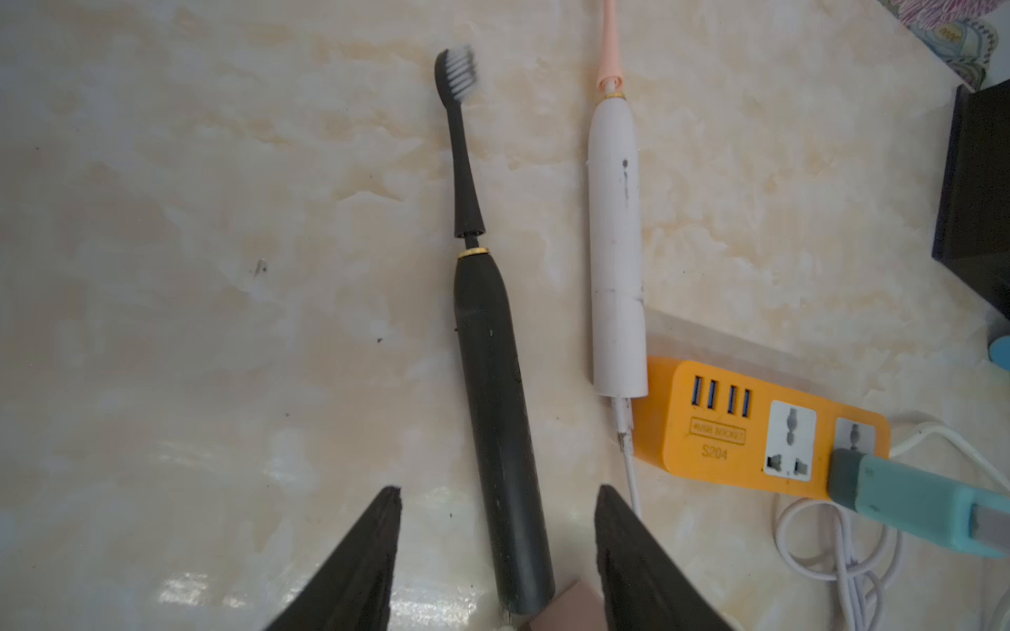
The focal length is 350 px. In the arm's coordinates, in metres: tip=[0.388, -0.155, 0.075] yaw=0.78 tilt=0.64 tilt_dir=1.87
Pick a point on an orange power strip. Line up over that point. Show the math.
Orange power strip: at (727, 428)
Going straight down, the gripper lands at: (454, 445)
Gap right in the picture ~ 0.122 m
Gap up in the picture ~ 0.003 m
Picture right, in the arm's axes = (cos(yaw), sin(yaw)) = (cos(0.78), sin(0.78)) = (0.711, 0.703)
Picture up, in the arm's axes = (-sin(yaw), cos(yaw)) = (-0.703, 0.711)
Move = gap right * picture right + gap up * picture up = 0.122 * (0.711, 0.703) + 0.003 * (-0.703, 0.711) = (0.085, 0.088) m
Target = tip + move = (0.388, -0.155) + (0.085, 0.088) = (0.473, -0.067) m
Length of the move = sqrt(0.085**2 + 0.088**2) = 0.122 m
Lined up before moving (within 0.02 m)? 0.122 >= 0.02, so no
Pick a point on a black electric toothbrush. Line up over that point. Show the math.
Black electric toothbrush: at (524, 574)
Going straight down, the gripper lands at: (454, 445)
Gap right in the picture ~ 0.024 m
Gap up in the picture ~ -0.044 m
Picture right, in the arm's axes = (cos(yaw), sin(yaw)) = (cos(0.78), sin(0.78)) = (0.711, 0.703)
Picture up, in the arm's axes = (-sin(yaw), cos(yaw)) = (-0.703, 0.711)
Move = gap right * picture right + gap up * picture up = 0.024 * (0.711, 0.703) + (-0.044) * (-0.703, 0.711) = (0.048, -0.014) m
Target = tip + move = (0.388, -0.155) + (0.048, -0.014) = (0.436, -0.169) m
Length of the move = sqrt(0.048**2 + (-0.014)**2) = 0.050 m
Lined up before moving (within 0.02 m)? 0.050 >= 0.02, so no
